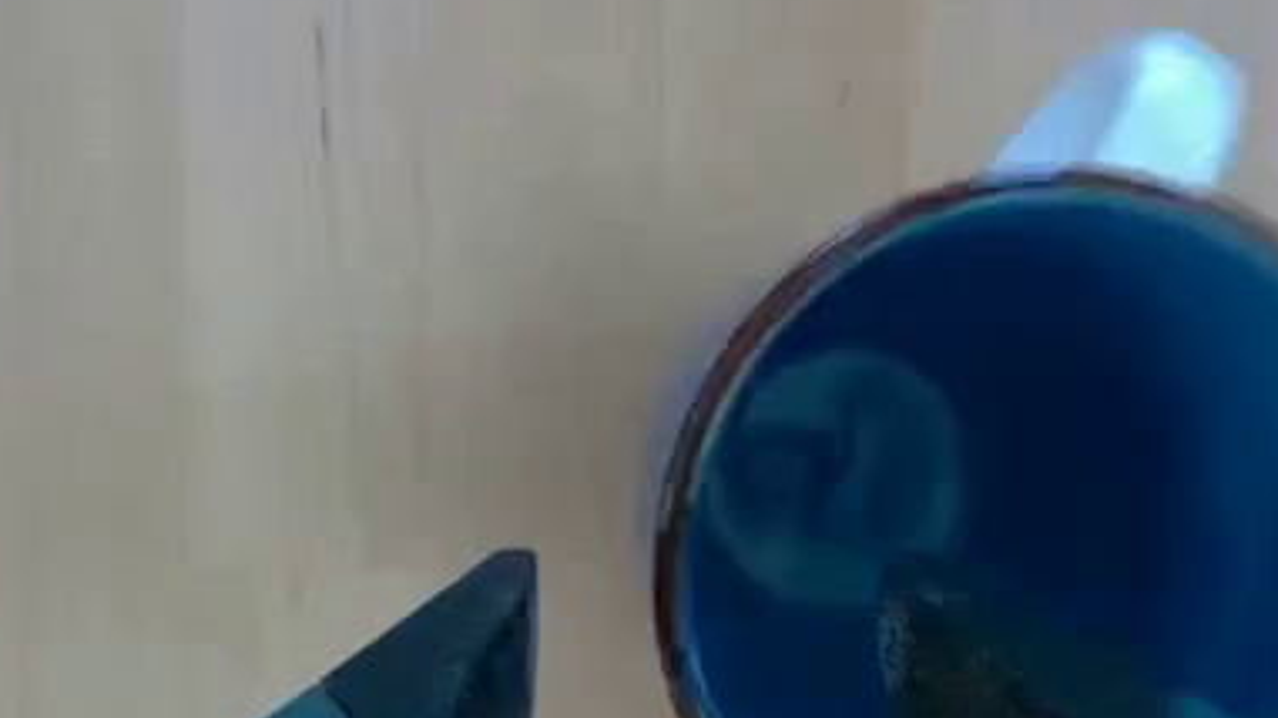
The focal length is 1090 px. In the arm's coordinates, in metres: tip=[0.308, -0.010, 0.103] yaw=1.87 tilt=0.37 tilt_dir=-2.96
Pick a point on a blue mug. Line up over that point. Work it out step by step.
Blue mug: at (1058, 387)
Spot straight below the gripper: (698, 584)
Offset right in the image ≈ 0.067 m
Offset up in the image ≈ 0.022 m
Image right, in the arm's axes = (cos(yaw), sin(yaw)) = (cos(1.87), sin(1.87)) = (-0.295, 0.956)
Image up, in the arm's axes = (-sin(yaw), cos(yaw)) = (-0.956, -0.295)
Move = offset right × image right + offset up × image up = 0.067 × (-0.295, 0.956) + 0.022 × (-0.956, -0.295) = (-0.041, 0.058) m
New position = tip + move = (0.308, -0.010) + (-0.041, 0.058) = (0.267, 0.048) m
Length of the move = √((-0.041)² + 0.058²) = 0.071 m
Lined up to begin with (within 0.02 m)? 0.071 ≥ 0.02, so no
